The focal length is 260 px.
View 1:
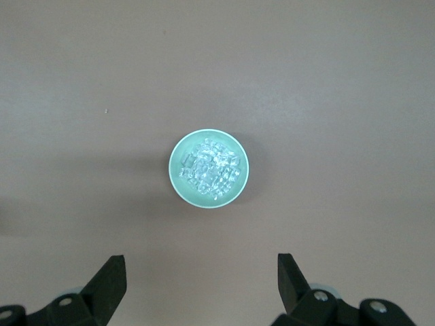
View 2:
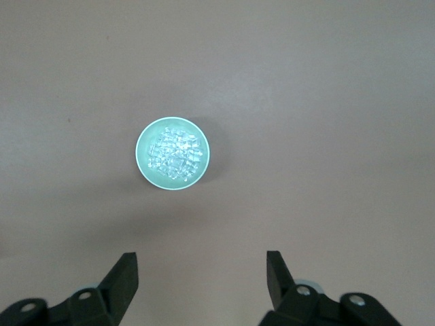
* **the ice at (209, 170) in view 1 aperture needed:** 98 mm
